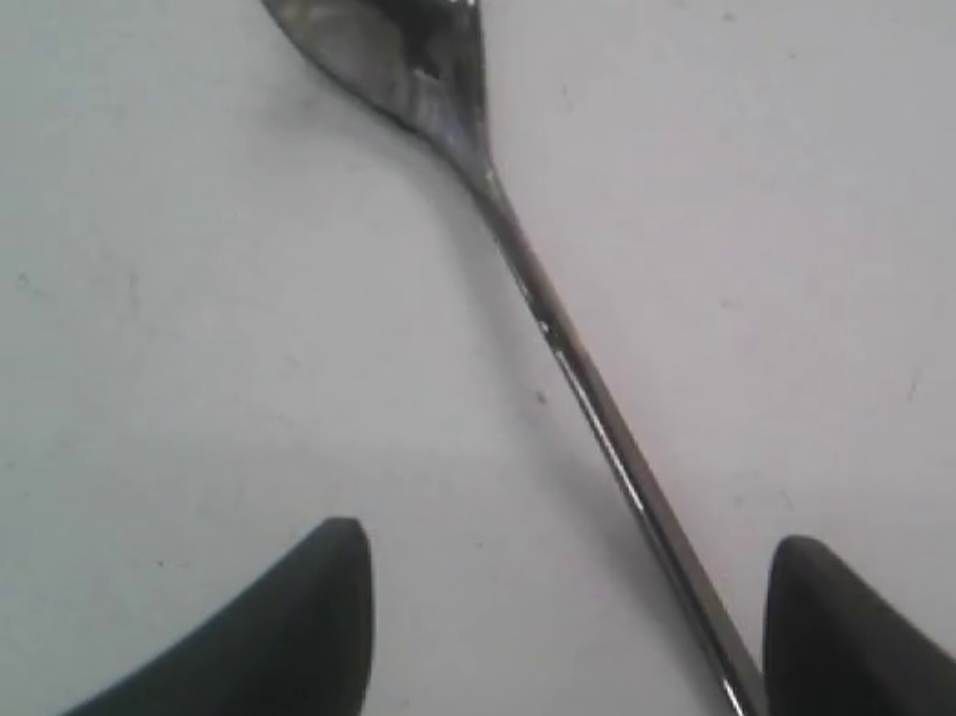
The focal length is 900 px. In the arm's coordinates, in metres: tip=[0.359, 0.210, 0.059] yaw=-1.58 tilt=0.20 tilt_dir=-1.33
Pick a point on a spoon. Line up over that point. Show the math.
Spoon: at (408, 55)
Where the gripper would land: (519, 475)
Offset right in the image ≈ -0.019 m
Offset up in the image ≈ 0.075 m
Image right, in the arm's axes = (cos(yaw), sin(yaw)) = (cos(-1.58), sin(-1.58)) = (-0.009, -1.000)
Image up, in the arm's axes = (-sin(yaw), cos(yaw)) = (1.000, -0.009)
Move = offset right × image right + offset up × image up = -0.019 × (-0.009, -1.000) + 0.075 × (1.000, -0.009) = (0.075, 0.018) m
New position = tip + move = (0.359, 0.210) + (0.075, 0.018) = (0.434, 0.228) m
Length of the move = √(0.075² + 0.018²) = 0.077 m
Already lined up (within 0.02 m)? 0.077 ≥ 0.02, so no
